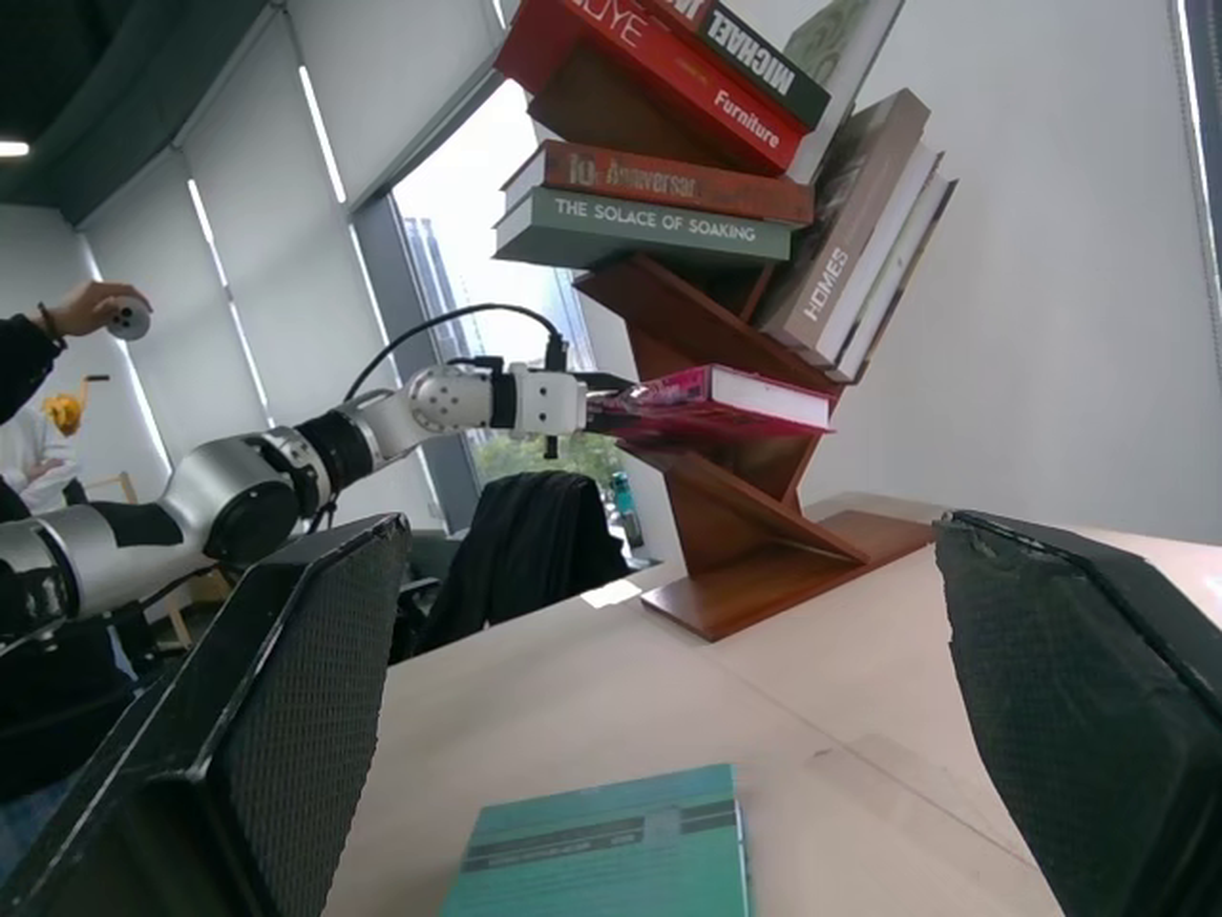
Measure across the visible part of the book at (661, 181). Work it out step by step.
True span ≈ 24.8 cm
Endpoints: (517, 174), (810, 190)
Span in pixels = √((810 − 517)² + (190 − 174)²) = 293 px
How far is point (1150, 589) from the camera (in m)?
0.07
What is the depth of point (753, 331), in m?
0.68
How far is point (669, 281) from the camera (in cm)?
64.2
